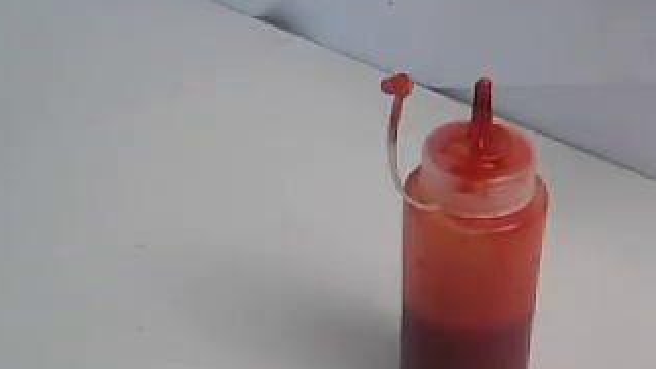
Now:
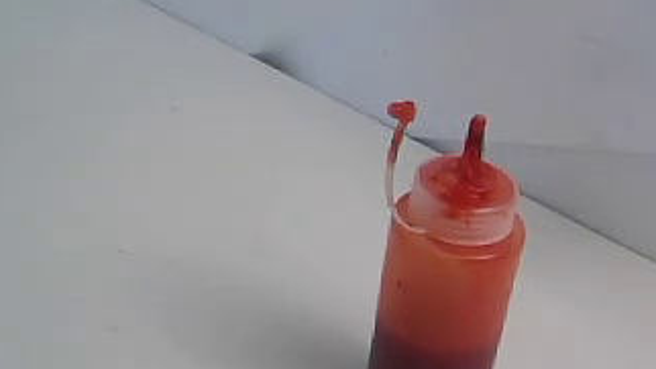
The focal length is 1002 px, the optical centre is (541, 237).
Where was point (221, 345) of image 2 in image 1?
[249, 335]
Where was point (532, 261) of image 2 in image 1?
[559, 215]
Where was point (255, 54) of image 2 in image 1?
[258, 14]
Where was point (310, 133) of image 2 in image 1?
[322, 95]
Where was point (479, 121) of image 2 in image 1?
[484, 84]
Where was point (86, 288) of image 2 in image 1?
[107, 288]
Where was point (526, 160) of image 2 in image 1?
[542, 100]
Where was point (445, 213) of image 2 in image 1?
[458, 187]
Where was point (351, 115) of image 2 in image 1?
[360, 70]
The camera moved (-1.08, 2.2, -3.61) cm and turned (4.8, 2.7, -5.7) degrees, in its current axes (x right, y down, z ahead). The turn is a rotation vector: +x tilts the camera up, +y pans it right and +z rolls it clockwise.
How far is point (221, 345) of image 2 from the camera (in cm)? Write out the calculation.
Same point in image 1: (249, 335)
Lens distortion: small
Without the rotation = (249, 335) rotated by (-4.8, -2.7, 5.7) degrees = (181, 390)
Parallax in y = 390 - 345 = 45 px
Pixels from centre = 390 - 237 = 153 px
Depth = (focal length * move down - pixels from centre * move ahead) / parallax = (1002 * 2.2 - 153 * (-3.61)) / 45 = (2204.4 - (-552.33)) / 45 = 2756.73 / 45 = 61.3 cm
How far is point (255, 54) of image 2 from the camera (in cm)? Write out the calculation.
Same point in image 1: (258, 14)
Lens distortion: small
Without the rotation = (258, 14) rotated by (-4.8, -2.7, 5.7) degrees = (231, 69)
Parallax in x = 231 - 255 = -24 px
Pixels from centre = 231 - 541 = -310 px
Depth = (focal length * move right - pixels from centre * move ahead) / parallax = (1002 * (-1.08) - (-310) * (-3.61)) / (-24) = (-1082.16 - 1119.1) / (-24) = -2201.26 / (-24) = 91.7 cm
